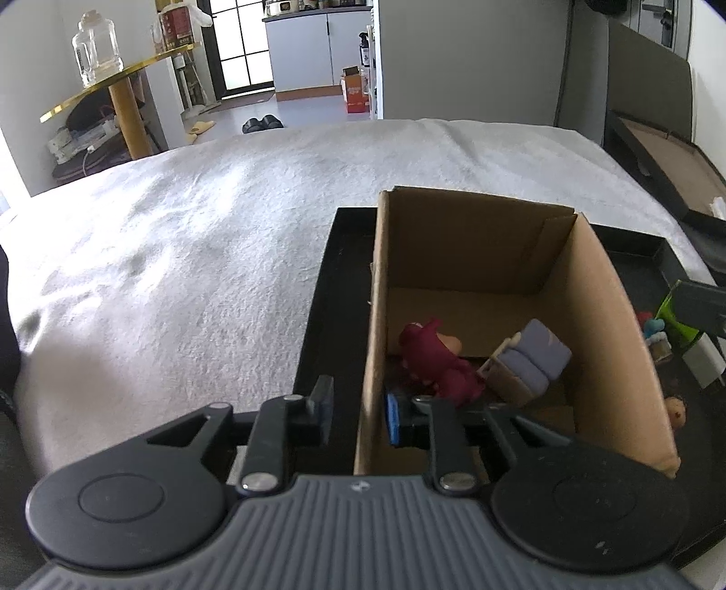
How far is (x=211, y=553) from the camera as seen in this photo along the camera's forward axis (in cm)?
3.8

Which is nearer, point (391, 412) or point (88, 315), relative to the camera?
point (391, 412)

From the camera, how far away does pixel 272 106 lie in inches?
87.27

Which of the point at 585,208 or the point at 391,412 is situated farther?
the point at 585,208

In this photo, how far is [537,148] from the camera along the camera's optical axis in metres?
0.496

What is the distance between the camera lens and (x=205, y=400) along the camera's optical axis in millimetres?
224

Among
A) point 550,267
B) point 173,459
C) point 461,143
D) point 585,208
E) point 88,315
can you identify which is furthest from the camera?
point 461,143

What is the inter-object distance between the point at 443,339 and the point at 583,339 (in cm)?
9.9

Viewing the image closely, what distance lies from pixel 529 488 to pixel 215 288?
30.7 cm

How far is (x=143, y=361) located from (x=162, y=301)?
73 mm

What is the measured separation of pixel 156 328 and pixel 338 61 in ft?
8.386

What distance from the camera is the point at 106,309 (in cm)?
30.1

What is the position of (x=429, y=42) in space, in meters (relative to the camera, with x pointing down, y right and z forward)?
(-1.110, 0.308, 1.110)

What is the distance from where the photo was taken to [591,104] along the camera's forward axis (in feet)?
3.381

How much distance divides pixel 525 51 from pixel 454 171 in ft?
4.265

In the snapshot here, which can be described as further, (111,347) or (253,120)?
(253,120)

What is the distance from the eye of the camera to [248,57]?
2.310 m

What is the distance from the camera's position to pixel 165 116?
1312 millimetres

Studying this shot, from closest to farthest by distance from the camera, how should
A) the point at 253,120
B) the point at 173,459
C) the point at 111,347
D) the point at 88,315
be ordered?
1. the point at 173,459
2. the point at 111,347
3. the point at 88,315
4. the point at 253,120

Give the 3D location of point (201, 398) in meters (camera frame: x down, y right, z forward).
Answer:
(0.072, -0.116, 0.225)

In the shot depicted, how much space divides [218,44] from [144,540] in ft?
11.106

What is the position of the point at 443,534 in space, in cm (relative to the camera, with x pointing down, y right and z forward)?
(3.8, 1.4, 4.4)

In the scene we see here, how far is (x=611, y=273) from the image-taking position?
16.0 centimetres
